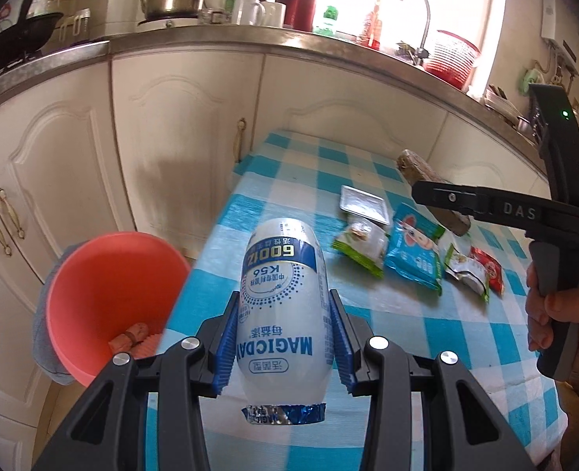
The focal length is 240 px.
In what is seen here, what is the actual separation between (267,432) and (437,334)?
0.166 metres

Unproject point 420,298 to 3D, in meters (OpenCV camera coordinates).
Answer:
(0.130, 0.062, 0.208)

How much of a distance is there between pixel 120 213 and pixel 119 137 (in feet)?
0.861

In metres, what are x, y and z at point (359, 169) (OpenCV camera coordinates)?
(0.124, -0.115, 0.400)

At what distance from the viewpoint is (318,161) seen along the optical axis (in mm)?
387

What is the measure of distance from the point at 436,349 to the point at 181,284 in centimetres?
31.2

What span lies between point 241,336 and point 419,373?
6.8 centimetres

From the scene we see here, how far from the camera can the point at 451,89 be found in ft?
1.118

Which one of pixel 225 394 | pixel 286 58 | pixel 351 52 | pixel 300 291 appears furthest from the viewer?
pixel 286 58

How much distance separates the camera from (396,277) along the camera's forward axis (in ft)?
0.734

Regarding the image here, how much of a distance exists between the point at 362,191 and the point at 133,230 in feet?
2.629

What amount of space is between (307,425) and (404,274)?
6.43 inches

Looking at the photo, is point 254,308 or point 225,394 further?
point 225,394

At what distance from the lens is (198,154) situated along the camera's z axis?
1.799ft

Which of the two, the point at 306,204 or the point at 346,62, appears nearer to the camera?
the point at 306,204

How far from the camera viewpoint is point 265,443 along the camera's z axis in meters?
0.101

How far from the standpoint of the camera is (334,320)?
0.094 m

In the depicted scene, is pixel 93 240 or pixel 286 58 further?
pixel 286 58

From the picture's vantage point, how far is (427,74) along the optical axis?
33.5 cm

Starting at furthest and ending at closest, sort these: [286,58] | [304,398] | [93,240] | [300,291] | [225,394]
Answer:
1. [286,58]
2. [93,240]
3. [225,394]
4. [300,291]
5. [304,398]

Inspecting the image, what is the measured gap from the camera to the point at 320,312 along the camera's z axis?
3.62 inches

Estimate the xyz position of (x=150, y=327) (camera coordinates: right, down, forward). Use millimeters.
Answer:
(-277, 184, 399)

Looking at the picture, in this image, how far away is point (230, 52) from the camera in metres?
0.376
